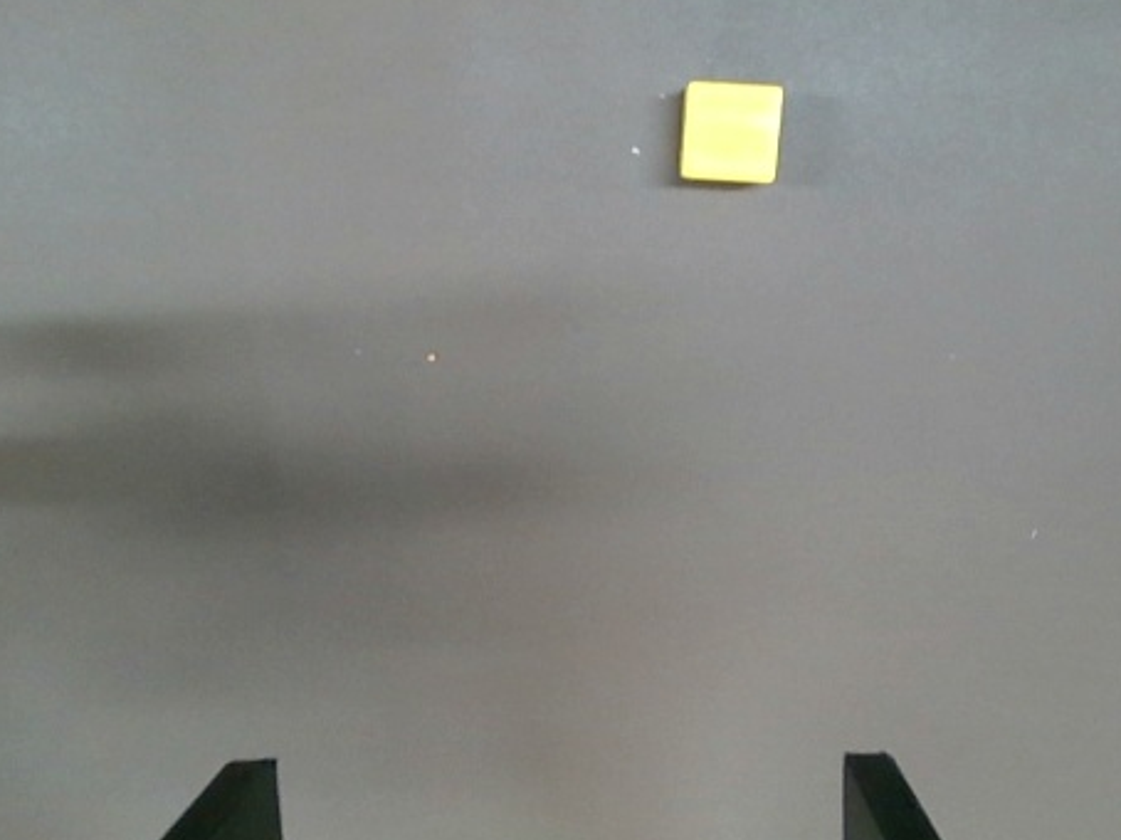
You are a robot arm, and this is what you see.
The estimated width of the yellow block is 5.1 centimetres.
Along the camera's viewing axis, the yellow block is 50.3 centimetres out.
